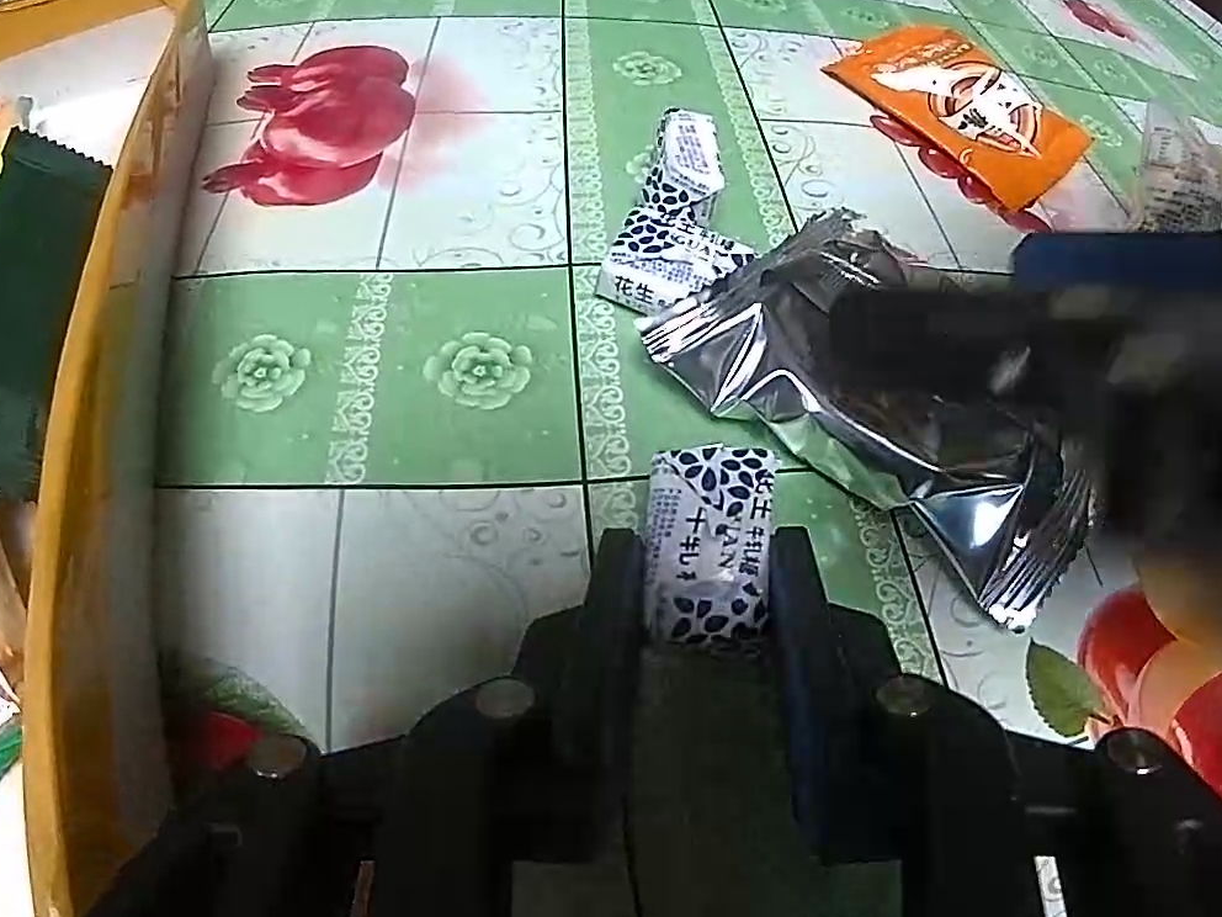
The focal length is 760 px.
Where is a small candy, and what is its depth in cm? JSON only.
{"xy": [708, 556], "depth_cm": 11.7}
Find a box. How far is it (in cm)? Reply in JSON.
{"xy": [96, 313], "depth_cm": 9.0}
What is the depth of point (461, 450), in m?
0.14
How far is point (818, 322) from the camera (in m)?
0.15
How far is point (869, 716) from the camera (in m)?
0.08
